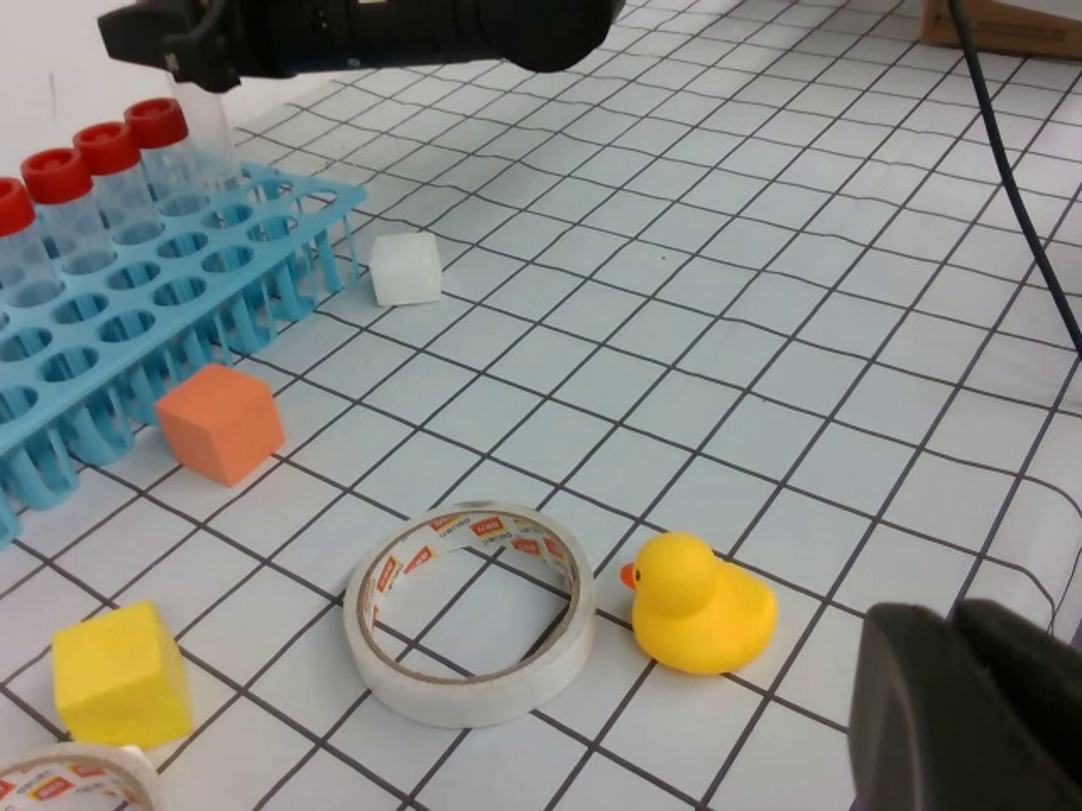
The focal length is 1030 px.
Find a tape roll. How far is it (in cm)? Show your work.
Position in the image: (486, 700)
Opposite edges: (345, 615), (594, 615)
Size in pixels = 594 - 345 = 249 px
Real size ~ 9.1 cm
Distance from the camera = focal length * real size / size in pixels = 1030 * 9.1 / 249 = 37.6 cm
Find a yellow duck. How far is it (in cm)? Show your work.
Position in the image: (704, 617)
Opposite edges: (658, 659), (724, 563)
Size in pixels = sqrt((724 - 658)**2 + (659 - 563)**2) = 116 px
Real size ~ 4.3 cm
Distance from the camera = focal length * real size / size in pixels = 1030 * 4.3 / 116 = 38.2 cm
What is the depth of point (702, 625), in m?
0.357
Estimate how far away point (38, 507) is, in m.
0.459
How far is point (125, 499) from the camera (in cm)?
46.4
